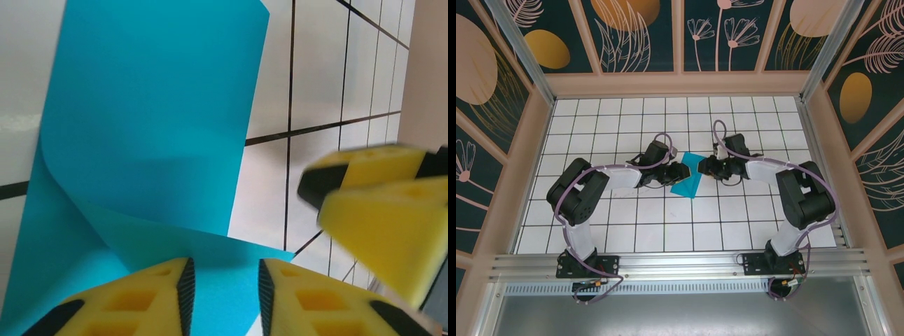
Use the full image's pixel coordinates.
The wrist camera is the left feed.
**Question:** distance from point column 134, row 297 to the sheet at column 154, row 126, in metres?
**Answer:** 0.063 m

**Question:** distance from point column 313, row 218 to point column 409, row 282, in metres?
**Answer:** 0.162 m

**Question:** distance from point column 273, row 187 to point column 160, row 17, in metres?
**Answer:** 0.121 m

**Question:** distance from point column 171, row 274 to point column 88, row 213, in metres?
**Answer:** 0.035 m

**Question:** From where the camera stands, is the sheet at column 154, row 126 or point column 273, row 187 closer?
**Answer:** the sheet at column 154, row 126

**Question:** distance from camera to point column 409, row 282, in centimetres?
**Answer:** 8.5 cm

